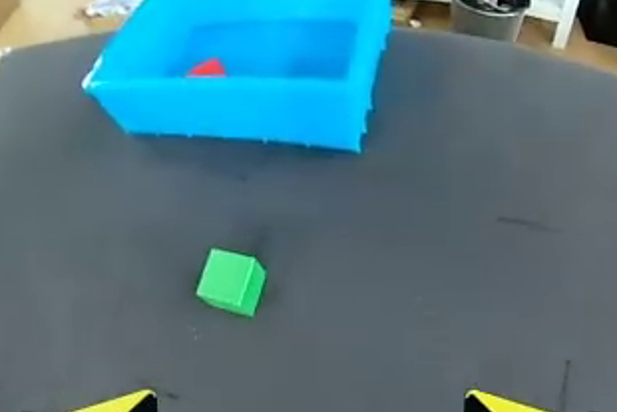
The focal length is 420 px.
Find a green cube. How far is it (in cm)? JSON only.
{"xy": [233, 281], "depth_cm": 24.0}
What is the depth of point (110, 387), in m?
0.253
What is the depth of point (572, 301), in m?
0.232
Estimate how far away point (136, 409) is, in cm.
8.8
